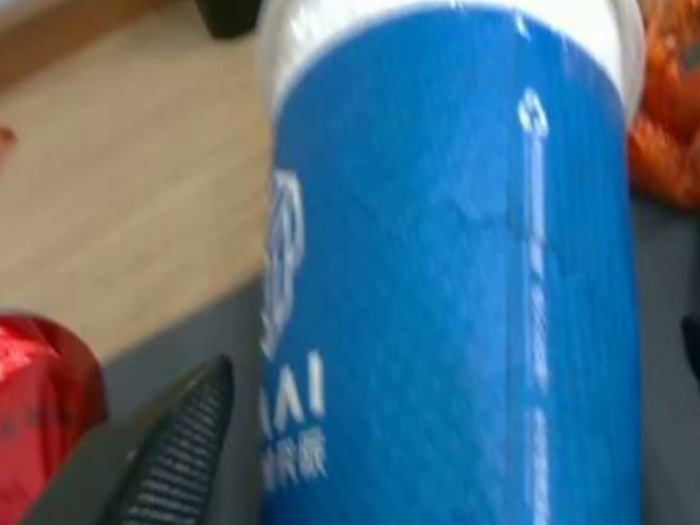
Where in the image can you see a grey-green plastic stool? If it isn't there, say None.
None
From this vantage point, how far off is the blue cup at 455,232, in m? Roughly is fine. Leave out the unit. If it isn't there, say None.
0.09
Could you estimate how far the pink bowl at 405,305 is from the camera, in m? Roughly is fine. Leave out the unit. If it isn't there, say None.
None
